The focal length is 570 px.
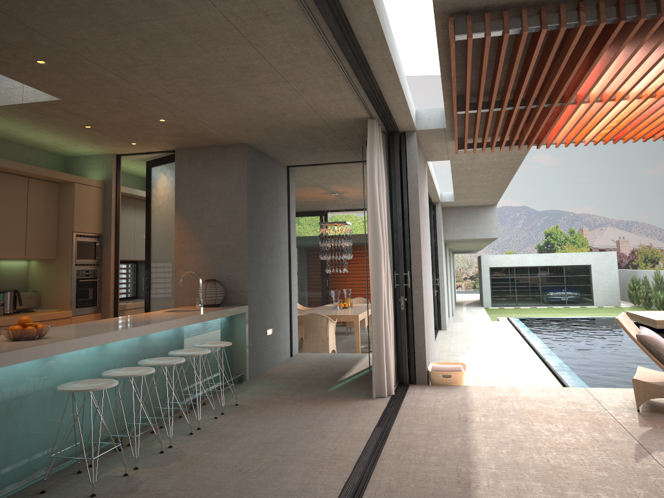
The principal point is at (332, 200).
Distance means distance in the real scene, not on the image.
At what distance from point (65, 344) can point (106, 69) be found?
6.99 ft

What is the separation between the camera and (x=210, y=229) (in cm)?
733

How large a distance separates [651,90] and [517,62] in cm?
167

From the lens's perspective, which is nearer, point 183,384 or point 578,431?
point 578,431

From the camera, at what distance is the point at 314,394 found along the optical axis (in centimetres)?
611

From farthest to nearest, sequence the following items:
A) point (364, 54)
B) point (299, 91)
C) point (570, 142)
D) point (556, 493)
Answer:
point (570, 142), point (299, 91), point (364, 54), point (556, 493)

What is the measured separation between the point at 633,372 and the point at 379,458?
6.09 meters

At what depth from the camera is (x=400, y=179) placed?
7000 millimetres

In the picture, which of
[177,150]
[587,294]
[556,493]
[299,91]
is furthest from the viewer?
[587,294]

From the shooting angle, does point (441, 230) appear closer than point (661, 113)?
No

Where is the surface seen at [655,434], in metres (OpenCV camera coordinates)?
(2.53, 1.82, 4.48)

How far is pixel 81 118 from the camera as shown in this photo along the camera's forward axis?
5964 millimetres

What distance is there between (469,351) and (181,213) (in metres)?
6.39

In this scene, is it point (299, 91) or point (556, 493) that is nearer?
point (556, 493)

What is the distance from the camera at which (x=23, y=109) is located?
558 centimetres

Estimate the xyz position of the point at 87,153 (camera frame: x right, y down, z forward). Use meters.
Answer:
(-3.28, -0.64, 7.70)

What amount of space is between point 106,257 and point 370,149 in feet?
12.9

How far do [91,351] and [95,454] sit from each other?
755mm

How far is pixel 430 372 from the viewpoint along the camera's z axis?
657 cm

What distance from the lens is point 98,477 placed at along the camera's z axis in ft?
12.4

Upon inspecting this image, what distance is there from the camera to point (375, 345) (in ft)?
19.5

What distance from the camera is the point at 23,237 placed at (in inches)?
258

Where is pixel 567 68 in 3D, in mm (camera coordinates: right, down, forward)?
(1856, -1046, 4524)
